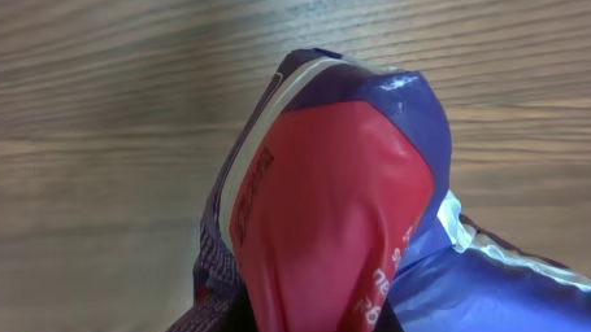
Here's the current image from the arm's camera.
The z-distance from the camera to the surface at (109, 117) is 29.4 centimetres.
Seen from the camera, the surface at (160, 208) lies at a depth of 31.9 centimetres.
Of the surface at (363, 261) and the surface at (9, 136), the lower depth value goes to the surface at (363, 261).
